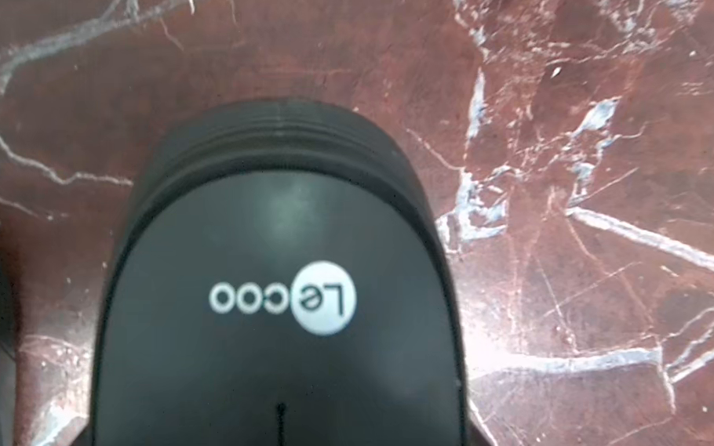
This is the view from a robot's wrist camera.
How far is the tabletop at column 584, row 0 from me, looking through this camera?
Answer:
7.5 inches.
How far is point column 478, row 393 from me, looking through this camera?
Answer:
7.9 inches.
How far is point column 651, row 205 from me, looking through this camera?
Answer:
8.1 inches.
How far is point column 479, row 54 from me, looking through this camera?
Answer:
7.2 inches.
